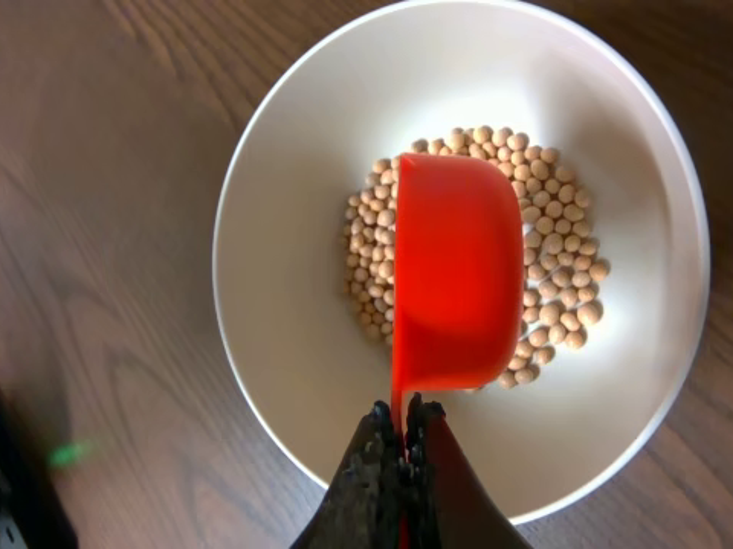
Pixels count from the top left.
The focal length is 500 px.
Input: I'm trying to tell which is farther from the camera, the spot at (153, 417) or the spot at (387, 138). Answer in a sentence.
Output: It would be the spot at (153, 417).
Input: The spot at (49, 246) is how far from the camera? Tell me briefly.
Output: Looks like 17.7 inches.
Input: Report the depth value at the spot at (12, 461). Answer in a sentence.
Output: It's 18.6 inches away.
Input: how far between the spot at (220, 130) and the spot at (49, 246)
Tell me briefly.
Output: Approximately 8.9 inches.
